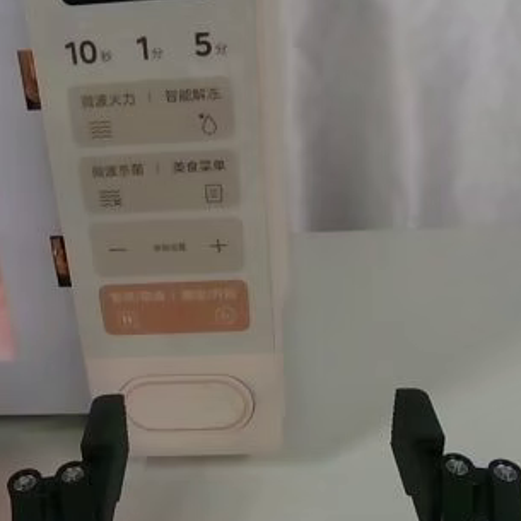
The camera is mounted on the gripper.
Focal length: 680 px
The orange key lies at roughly 26.8 centimeters from the camera.
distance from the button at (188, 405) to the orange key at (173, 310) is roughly 4.7 centimeters
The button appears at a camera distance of 28.5 centimeters.
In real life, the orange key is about 5.9 centimeters long.
